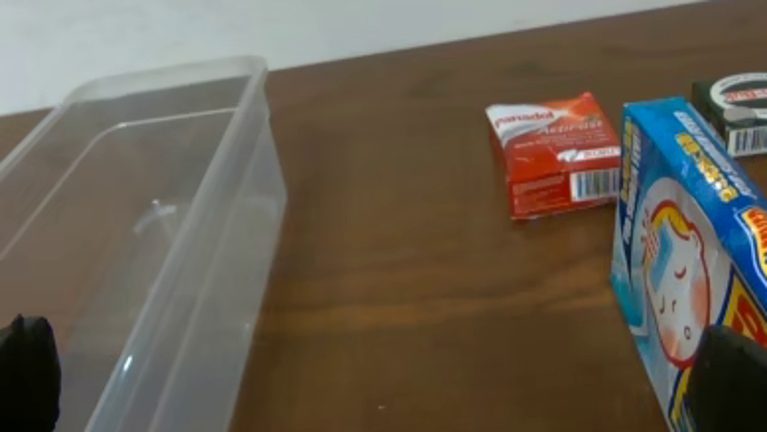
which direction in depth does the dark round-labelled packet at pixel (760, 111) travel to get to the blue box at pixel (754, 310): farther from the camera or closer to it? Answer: closer
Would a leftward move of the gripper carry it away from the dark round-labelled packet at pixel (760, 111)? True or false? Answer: true
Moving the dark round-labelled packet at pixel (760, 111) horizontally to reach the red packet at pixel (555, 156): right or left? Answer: left
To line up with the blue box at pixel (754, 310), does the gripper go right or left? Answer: right
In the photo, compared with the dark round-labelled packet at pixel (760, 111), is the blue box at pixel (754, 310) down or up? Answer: down
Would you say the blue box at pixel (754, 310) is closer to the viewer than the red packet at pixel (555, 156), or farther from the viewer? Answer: closer
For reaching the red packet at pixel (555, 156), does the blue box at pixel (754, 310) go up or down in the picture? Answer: up
